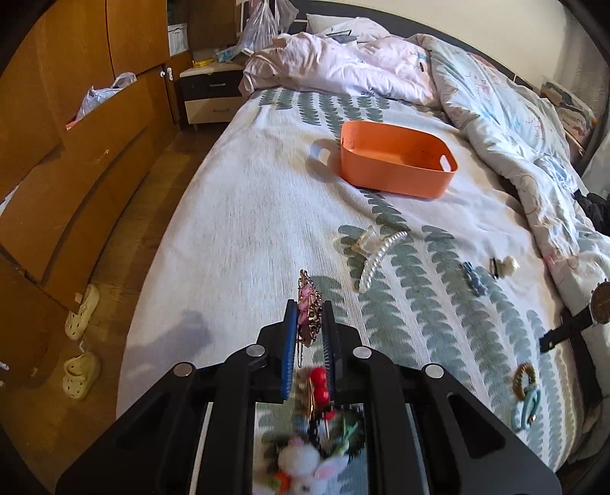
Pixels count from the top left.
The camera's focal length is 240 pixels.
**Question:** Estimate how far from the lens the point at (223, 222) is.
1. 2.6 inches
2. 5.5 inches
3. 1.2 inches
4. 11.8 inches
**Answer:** 4

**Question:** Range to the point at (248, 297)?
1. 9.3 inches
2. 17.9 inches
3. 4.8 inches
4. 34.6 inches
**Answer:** 1

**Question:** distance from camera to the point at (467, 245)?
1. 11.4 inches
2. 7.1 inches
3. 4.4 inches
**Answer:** 1

